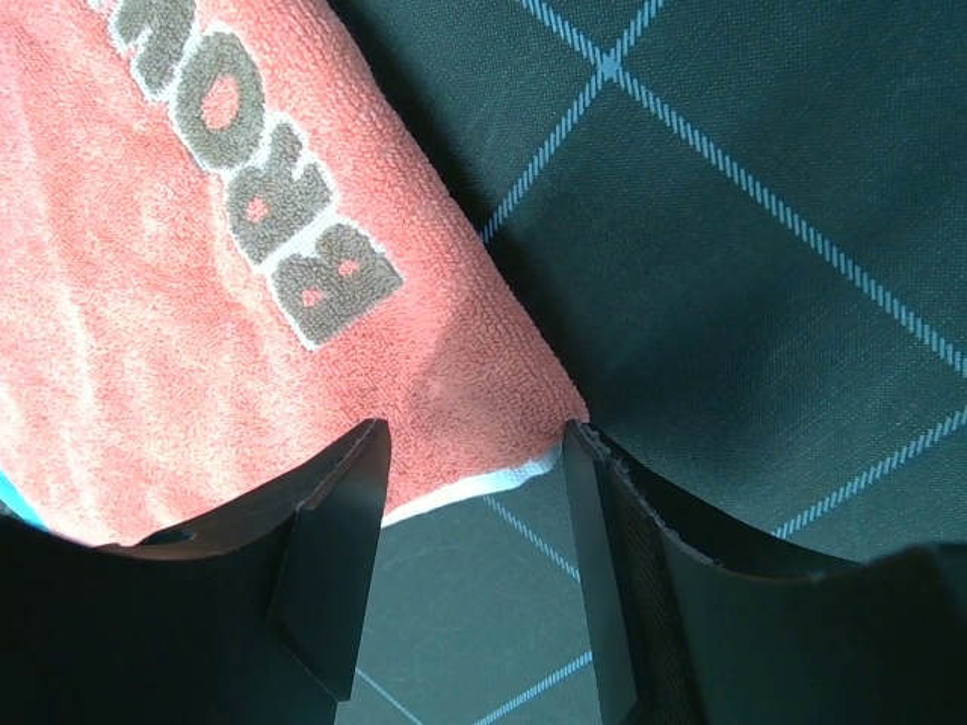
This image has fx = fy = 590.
the towel @ x=244, y=271 left-right relation to gripper - Left
gripper advance to level with the towel @ x=244, y=271 - 3.9 centimetres
